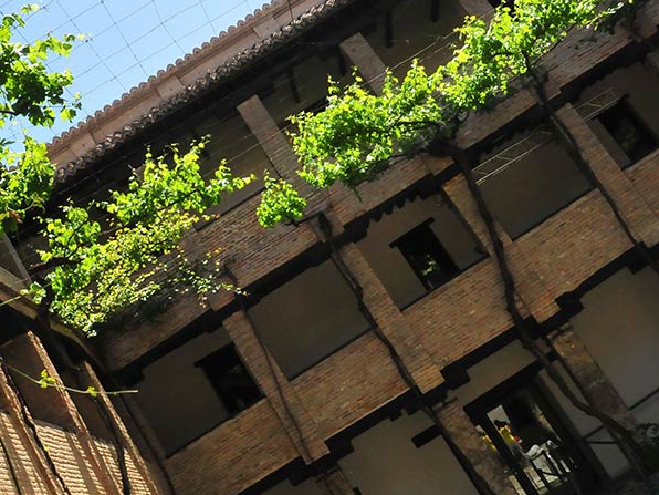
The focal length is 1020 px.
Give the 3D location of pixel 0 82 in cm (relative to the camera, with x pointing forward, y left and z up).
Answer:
(753, 250, 126)

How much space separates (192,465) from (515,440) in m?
6.28

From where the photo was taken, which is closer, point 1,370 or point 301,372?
point 1,370

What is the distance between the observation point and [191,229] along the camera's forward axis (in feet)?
59.3

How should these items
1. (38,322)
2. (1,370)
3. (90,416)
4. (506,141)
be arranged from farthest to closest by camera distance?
(506,141) > (90,416) > (38,322) > (1,370)

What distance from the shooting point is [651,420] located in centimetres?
1933

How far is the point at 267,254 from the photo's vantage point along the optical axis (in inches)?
706

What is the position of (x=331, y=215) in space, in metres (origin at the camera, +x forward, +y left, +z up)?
(18.07, -0.02, 0.57)

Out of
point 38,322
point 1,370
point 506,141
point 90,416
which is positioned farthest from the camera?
point 506,141

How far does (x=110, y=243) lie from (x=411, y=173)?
6.13m

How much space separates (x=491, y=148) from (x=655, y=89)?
4.12m

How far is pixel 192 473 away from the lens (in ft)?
57.1

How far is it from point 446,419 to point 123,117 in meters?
11.2

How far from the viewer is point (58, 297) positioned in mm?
13563

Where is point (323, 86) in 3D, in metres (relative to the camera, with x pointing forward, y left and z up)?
(20.76, 0.13, 3.26)

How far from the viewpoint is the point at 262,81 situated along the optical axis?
61.0 ft

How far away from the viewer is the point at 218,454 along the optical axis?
57.0 feet

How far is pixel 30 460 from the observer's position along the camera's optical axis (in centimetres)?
1065

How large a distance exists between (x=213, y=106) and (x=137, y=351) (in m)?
4.62

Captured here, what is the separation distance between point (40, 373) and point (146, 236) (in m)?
2.51

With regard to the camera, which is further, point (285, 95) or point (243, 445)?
point (285, 95)

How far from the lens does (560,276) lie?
18053 millimetres

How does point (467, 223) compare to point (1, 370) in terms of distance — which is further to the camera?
point (467, 223)
